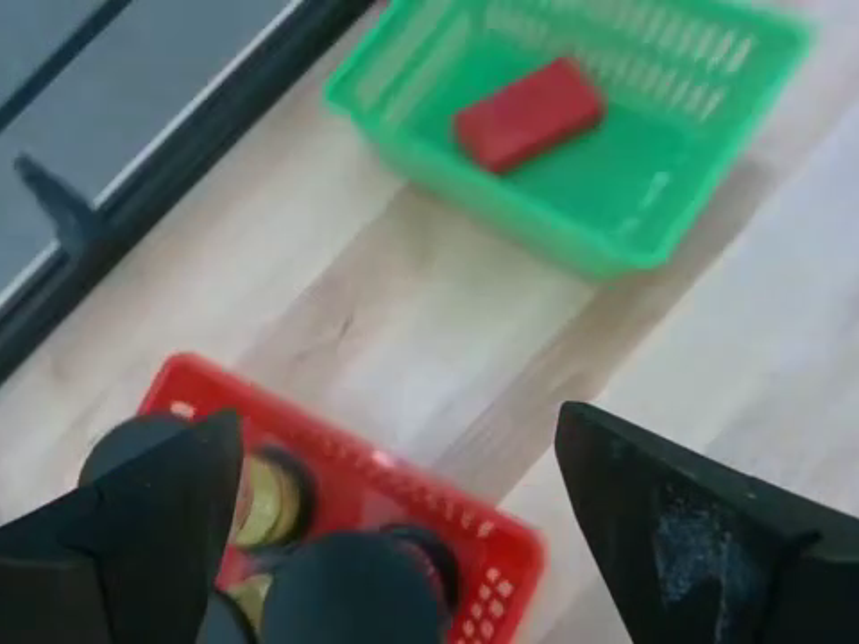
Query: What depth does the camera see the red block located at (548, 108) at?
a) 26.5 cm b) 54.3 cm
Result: a
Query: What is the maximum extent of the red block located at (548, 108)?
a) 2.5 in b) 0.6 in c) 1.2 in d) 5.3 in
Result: a
